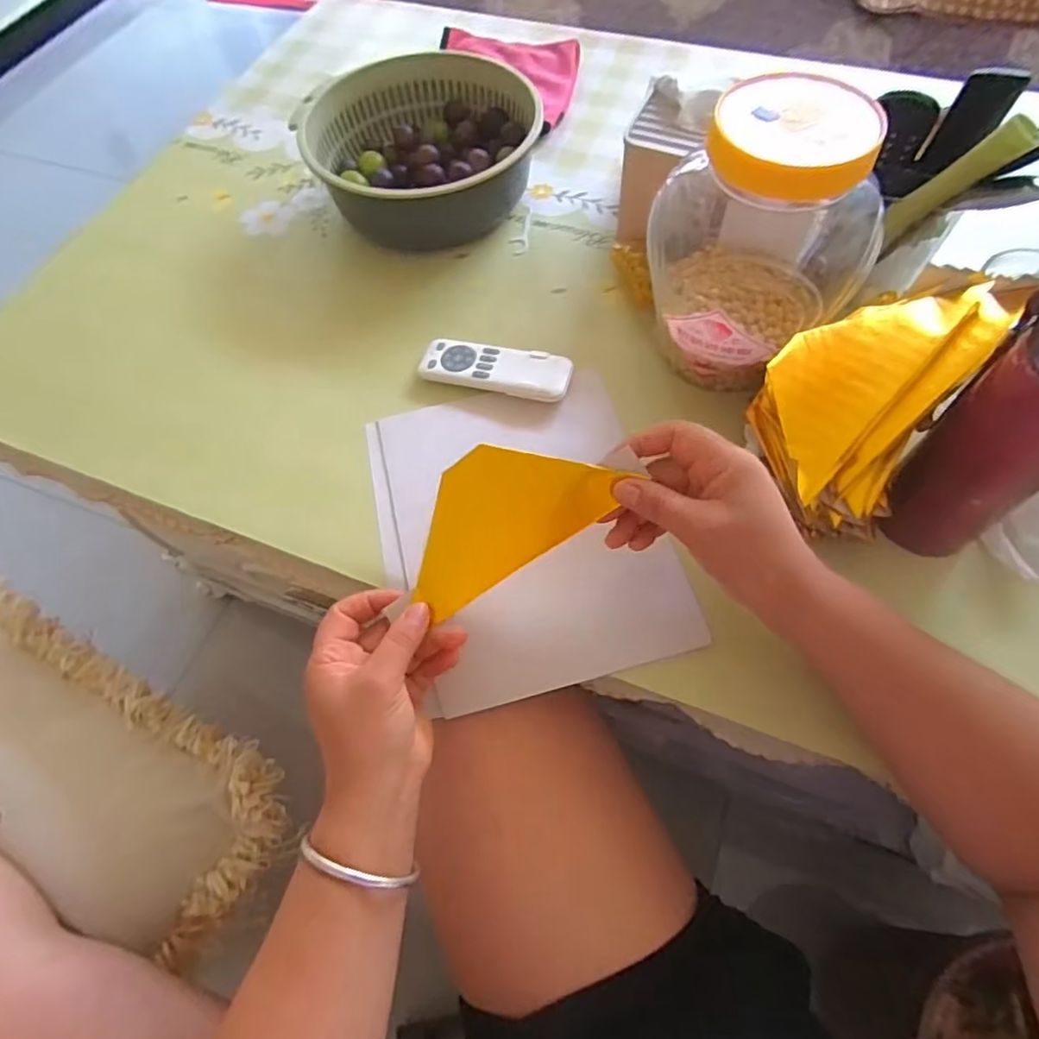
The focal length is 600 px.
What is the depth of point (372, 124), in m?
0.562
